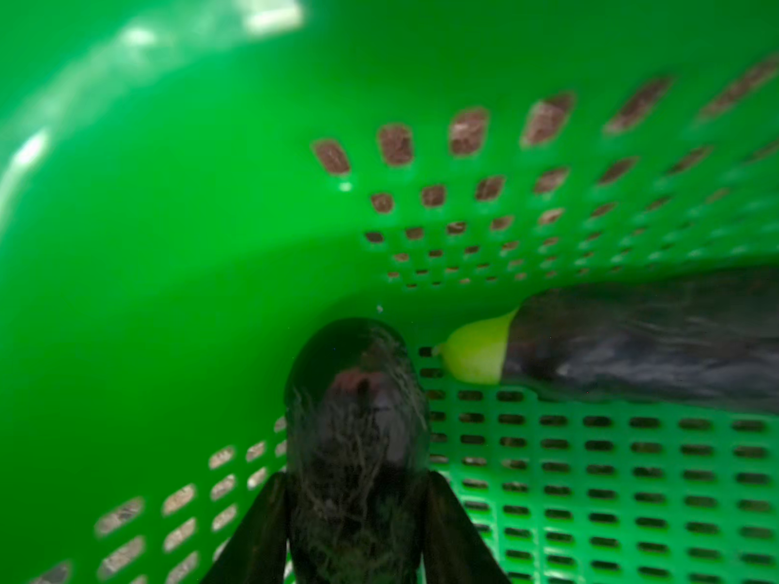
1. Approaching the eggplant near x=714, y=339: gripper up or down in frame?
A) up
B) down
A) up
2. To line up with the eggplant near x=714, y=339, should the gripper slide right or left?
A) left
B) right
B) right
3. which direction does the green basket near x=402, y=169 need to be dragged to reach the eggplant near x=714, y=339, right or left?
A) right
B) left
A) right
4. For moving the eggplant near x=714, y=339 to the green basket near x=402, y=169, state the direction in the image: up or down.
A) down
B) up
B) up
